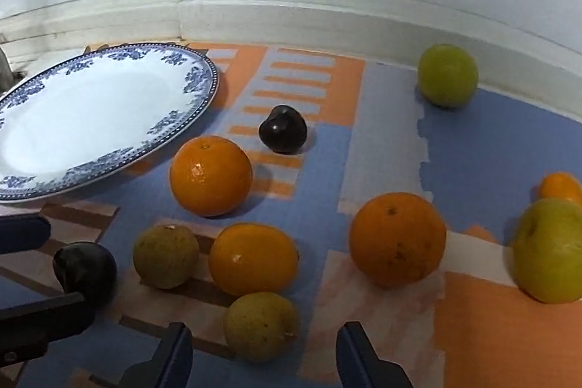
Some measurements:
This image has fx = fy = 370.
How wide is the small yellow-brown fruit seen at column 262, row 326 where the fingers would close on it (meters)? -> 0.027 meters.
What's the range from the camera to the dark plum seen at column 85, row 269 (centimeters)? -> 14.0 centimeters.
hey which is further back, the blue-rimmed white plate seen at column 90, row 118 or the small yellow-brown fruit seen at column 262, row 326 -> The blue-rimmed white plate.
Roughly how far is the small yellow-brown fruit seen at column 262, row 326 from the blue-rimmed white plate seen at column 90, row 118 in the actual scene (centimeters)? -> 21.9 centimeters.
